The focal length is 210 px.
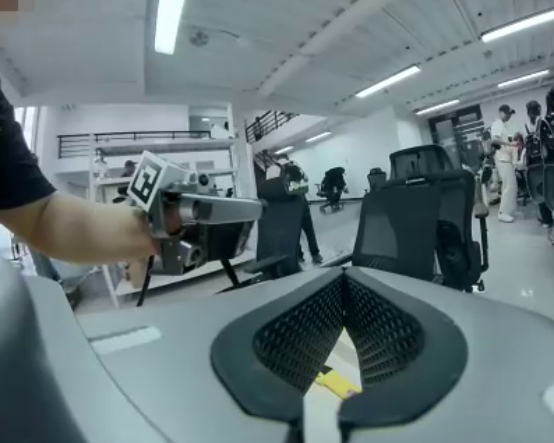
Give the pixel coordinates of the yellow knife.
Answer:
(335, 382)

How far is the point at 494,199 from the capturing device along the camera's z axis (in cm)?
273.2

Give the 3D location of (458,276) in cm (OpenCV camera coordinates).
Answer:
(90.3, 35.7, 86.5)

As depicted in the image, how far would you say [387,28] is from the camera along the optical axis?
5.341 feet

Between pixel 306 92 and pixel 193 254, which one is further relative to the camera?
pixel 306 92

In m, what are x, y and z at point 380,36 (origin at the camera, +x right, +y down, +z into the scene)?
(1.214, -2.380, 1.813)

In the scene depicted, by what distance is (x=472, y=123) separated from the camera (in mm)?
3147

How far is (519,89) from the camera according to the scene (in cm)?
207.8

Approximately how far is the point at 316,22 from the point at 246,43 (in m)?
0.85

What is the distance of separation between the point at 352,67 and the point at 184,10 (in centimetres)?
257.7

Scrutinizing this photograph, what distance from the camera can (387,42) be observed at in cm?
191.5

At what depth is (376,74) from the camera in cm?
284.6

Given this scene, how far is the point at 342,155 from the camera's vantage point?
491.0cm

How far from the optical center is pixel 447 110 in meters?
3.46

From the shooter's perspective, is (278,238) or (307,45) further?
(307,45)

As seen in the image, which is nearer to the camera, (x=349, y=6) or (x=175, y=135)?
(x=349, y=6)

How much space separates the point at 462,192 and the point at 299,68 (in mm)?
2782

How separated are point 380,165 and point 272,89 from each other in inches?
114.50
